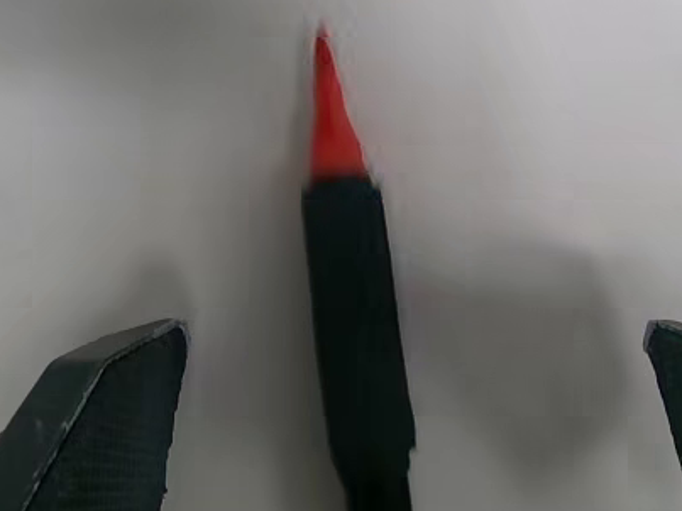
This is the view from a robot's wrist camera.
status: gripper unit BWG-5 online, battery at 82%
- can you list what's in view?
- a black pen-like object with a pointed red end, a pale surface, and two dark gripper fingers at the edges.
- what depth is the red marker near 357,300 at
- roughly 0.106 meters
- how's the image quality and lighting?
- it's a bit soft and blurry, with dim, diffuse light and faint shadows.
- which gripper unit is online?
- BWG-5
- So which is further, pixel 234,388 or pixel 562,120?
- pixel 562,120
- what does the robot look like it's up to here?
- probably lining up to grasp something
